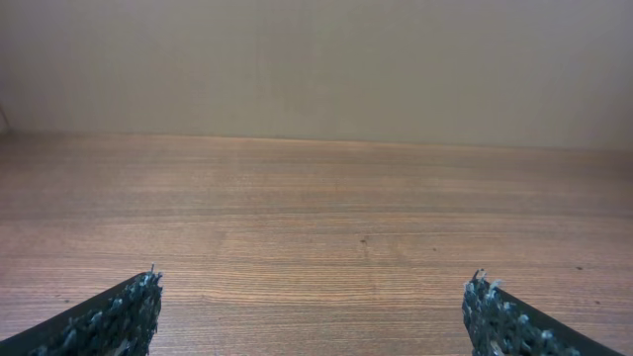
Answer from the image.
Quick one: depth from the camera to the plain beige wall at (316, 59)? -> 55.8 centimetres
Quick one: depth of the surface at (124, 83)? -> 56.6 centimetres
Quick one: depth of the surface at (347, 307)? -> 29.6 centimetres
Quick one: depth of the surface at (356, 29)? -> 53.5 centimetres
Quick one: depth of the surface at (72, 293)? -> 29.3 centimetres
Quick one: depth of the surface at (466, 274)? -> 34.0 centimetres
